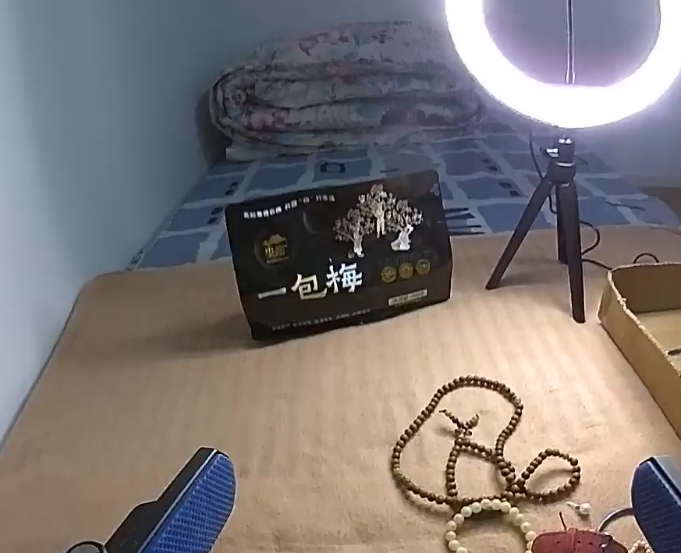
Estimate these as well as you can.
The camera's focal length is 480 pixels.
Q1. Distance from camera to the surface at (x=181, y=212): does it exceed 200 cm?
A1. No

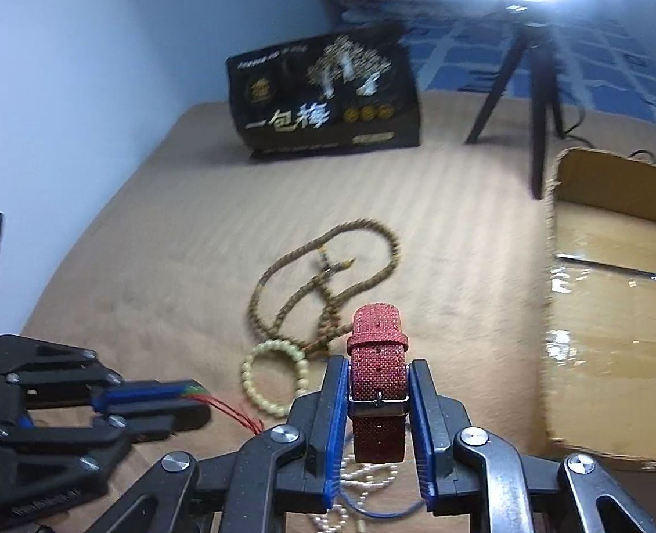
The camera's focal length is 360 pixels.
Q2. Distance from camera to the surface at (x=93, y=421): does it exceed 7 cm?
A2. Yes

